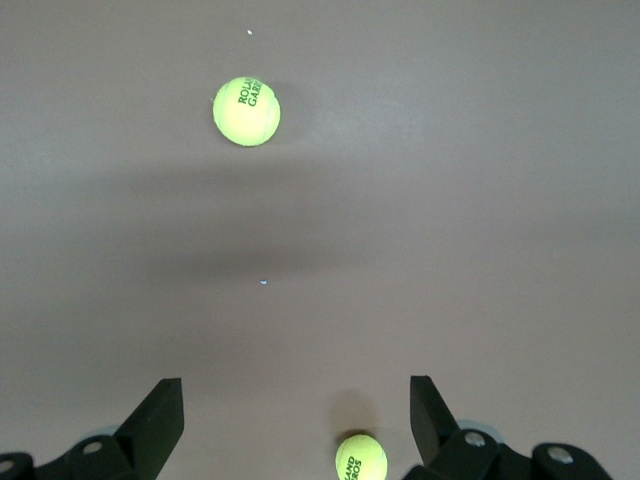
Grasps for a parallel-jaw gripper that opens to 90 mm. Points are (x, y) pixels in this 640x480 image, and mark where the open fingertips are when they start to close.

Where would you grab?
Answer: [[228, 149], [268, 75]]

